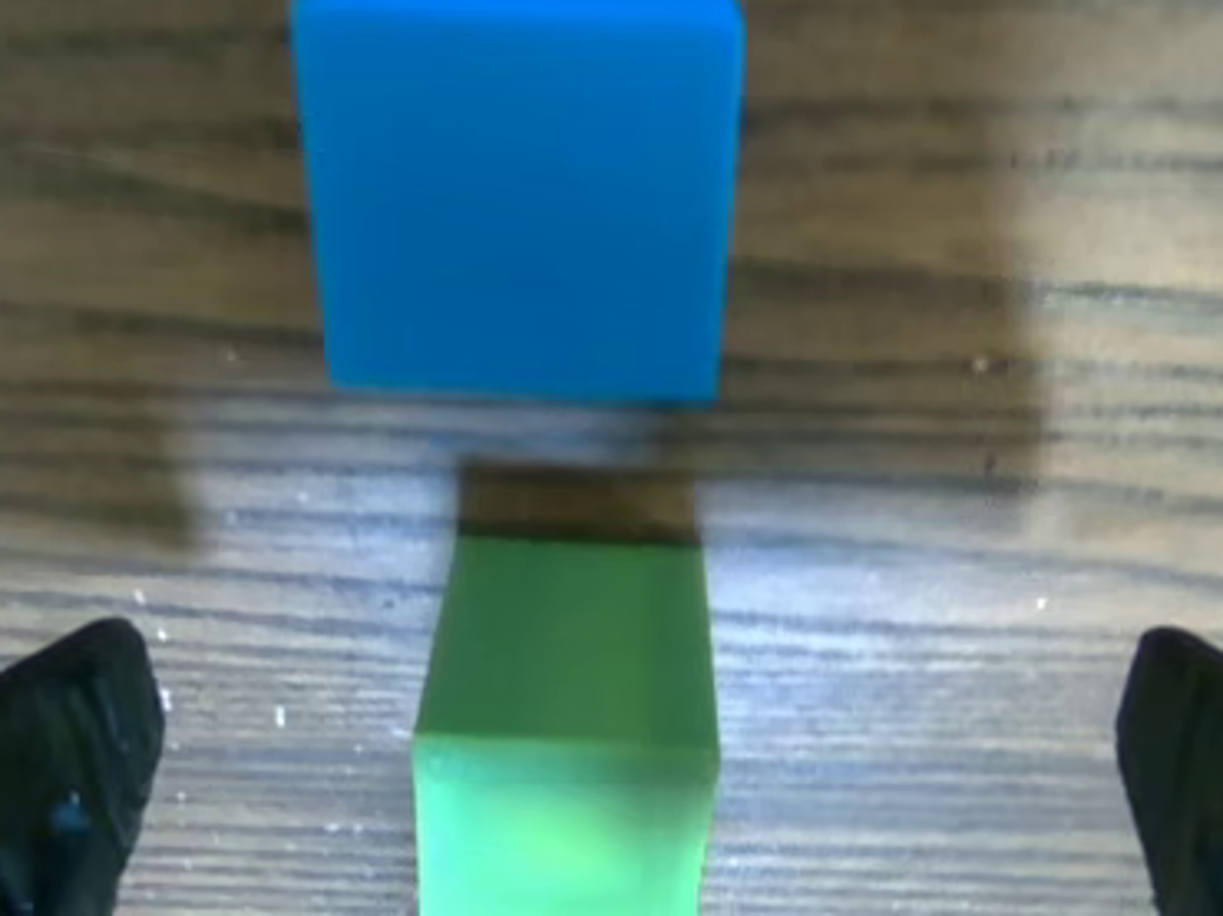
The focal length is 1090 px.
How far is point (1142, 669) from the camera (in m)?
0.09
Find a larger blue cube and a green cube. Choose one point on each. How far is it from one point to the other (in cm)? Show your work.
Larger blue cube: pixel (520, 54), depth ~ 6.4 cm
Green cube: pixel (563, 739), depth ~ 9.2 cm
Difference across the image ~ 5.1 cm
Depth difference = 9.2 - 6.4 = 2.8 cm
Distance = sqrt(difference across the image**2 + depth difference**2) = sqrt(5.1**2 + 2.8**2) = 5.8 cm
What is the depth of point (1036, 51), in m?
0.09
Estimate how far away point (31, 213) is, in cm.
9.8
